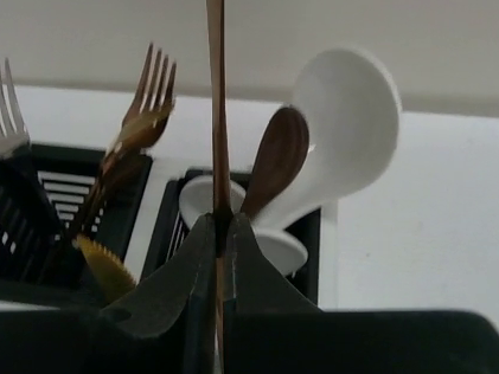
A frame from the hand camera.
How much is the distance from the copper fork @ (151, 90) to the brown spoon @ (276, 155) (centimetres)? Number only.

7.6

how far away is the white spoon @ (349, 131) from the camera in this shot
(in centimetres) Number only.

22.1

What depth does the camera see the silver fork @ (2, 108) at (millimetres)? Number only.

266

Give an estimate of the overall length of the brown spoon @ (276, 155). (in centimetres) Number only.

5.6

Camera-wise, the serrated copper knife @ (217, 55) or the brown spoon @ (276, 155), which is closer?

serrated copper knife

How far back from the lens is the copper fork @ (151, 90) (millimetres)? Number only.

253

